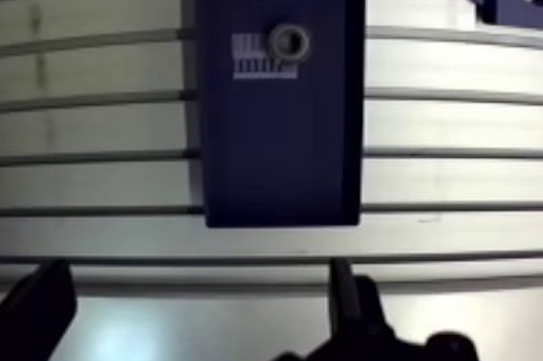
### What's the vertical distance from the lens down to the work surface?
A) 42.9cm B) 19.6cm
A)

